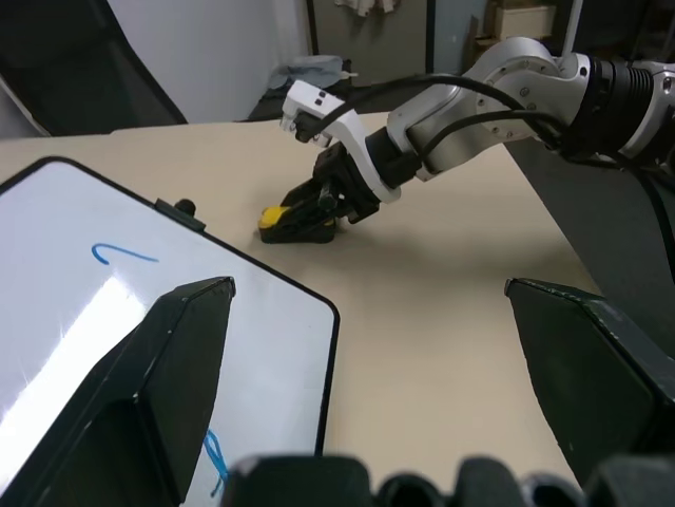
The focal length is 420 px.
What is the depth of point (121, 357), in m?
0.06
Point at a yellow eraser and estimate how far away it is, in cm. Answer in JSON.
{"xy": [272, 213], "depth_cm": 39.3}
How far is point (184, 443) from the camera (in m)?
0.07
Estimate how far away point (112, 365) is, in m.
0.06
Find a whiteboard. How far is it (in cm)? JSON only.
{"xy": [285, 370], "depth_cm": 23.8}
